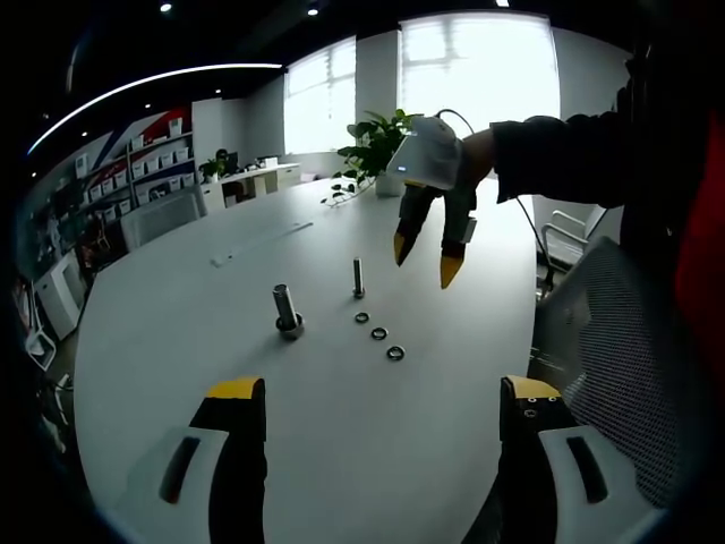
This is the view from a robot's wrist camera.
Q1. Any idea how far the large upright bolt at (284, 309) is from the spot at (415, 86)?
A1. Around 3011 mm.

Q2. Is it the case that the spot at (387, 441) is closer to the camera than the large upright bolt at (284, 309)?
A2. yes

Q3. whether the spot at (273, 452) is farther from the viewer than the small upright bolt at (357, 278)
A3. no

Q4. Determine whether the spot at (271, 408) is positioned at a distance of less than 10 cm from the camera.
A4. no

